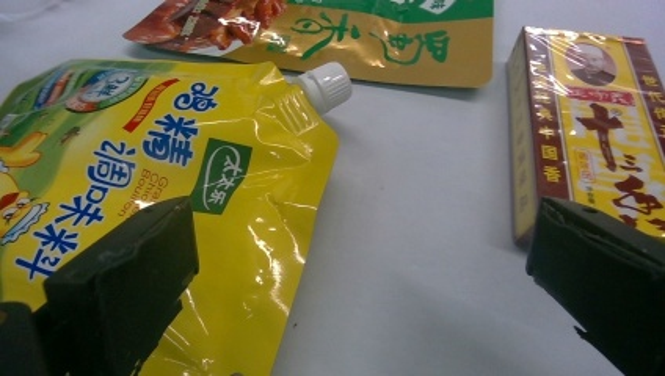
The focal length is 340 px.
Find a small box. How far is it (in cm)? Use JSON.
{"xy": [585, 83], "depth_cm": 15.6}
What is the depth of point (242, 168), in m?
0.130
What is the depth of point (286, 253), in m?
0.122
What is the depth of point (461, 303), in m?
0.132
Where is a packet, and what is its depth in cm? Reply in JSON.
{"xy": [406, 43], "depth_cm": 20.8}
